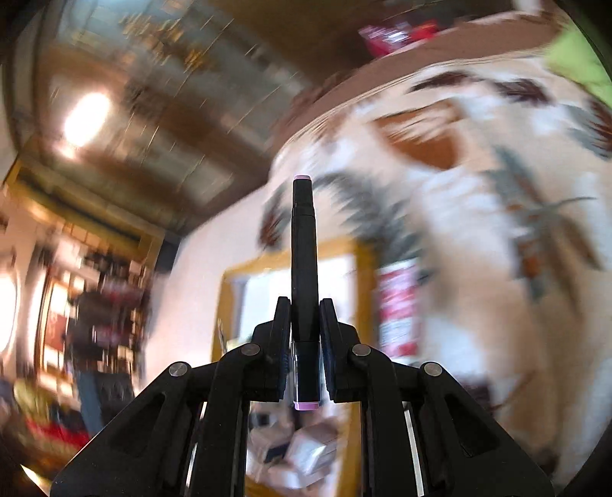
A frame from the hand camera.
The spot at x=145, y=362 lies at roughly 2.292 m from the camera.
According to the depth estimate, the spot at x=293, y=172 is 0.400 m from the camera.
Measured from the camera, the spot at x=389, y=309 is 0.204 m away.
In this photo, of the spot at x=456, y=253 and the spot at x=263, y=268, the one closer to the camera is the spot at x=456, y=253.
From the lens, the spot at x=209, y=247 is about 1.759 m away.
